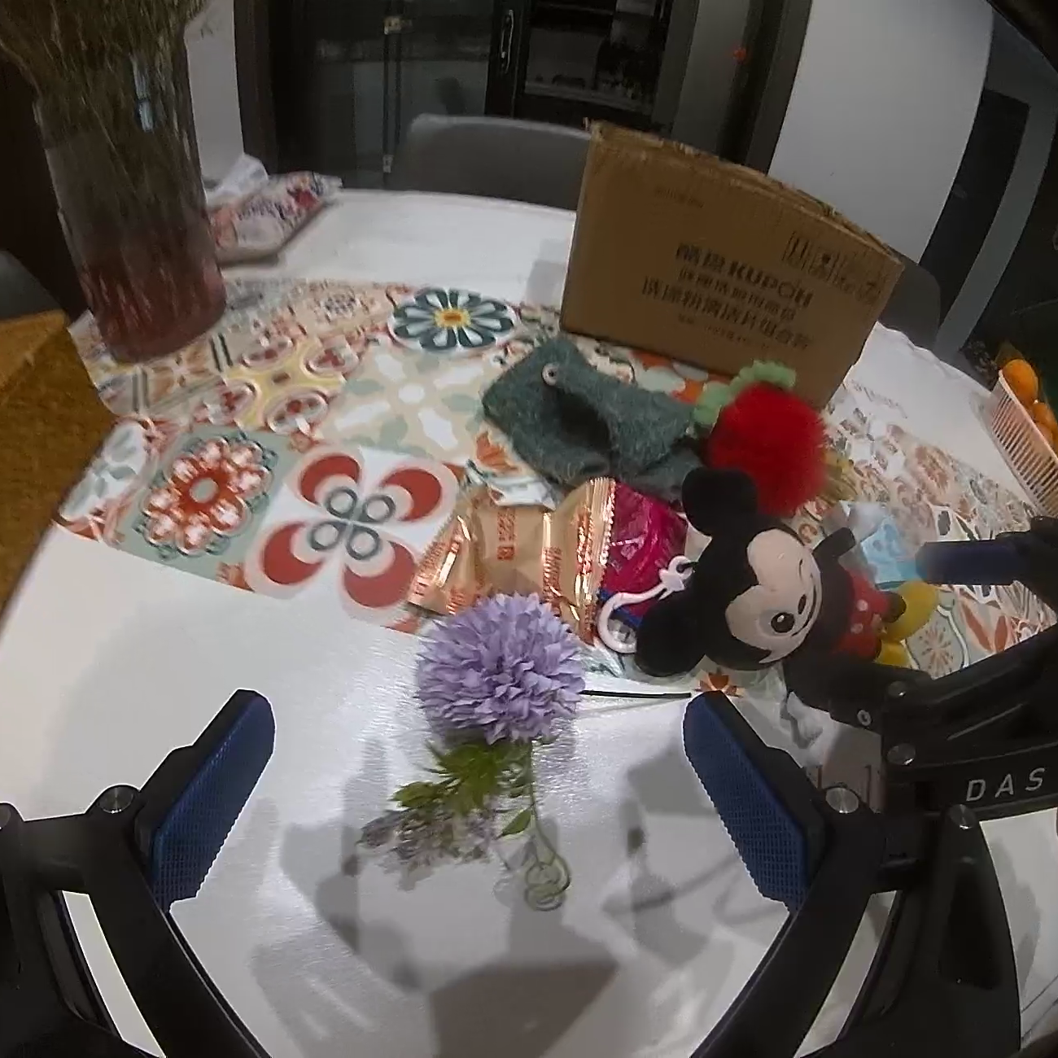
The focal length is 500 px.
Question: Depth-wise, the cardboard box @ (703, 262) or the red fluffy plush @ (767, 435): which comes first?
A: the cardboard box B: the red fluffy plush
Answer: B: the red fluffy plush

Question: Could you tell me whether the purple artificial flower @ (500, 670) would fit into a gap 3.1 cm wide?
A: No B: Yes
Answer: A: No

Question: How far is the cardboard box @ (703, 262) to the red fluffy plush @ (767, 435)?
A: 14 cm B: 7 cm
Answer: A: 14 cm

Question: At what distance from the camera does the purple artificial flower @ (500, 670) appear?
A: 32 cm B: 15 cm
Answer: B: 15 cm

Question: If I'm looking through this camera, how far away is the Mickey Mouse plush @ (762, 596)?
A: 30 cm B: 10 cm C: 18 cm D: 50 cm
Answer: C: 18 cm

